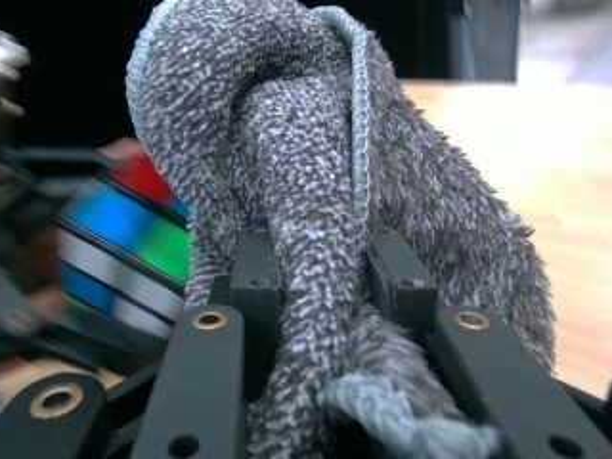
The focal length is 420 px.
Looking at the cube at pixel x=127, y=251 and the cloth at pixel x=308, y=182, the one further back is the cube.
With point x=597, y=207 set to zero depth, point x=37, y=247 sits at -5 inches.
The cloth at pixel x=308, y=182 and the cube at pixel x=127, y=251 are 3 inches apart.
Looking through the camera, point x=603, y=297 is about 10 inches away.
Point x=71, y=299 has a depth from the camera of 5 inches.
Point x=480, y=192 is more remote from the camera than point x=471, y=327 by 2 inches.
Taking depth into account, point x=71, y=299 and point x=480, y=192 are 5 inches apart.
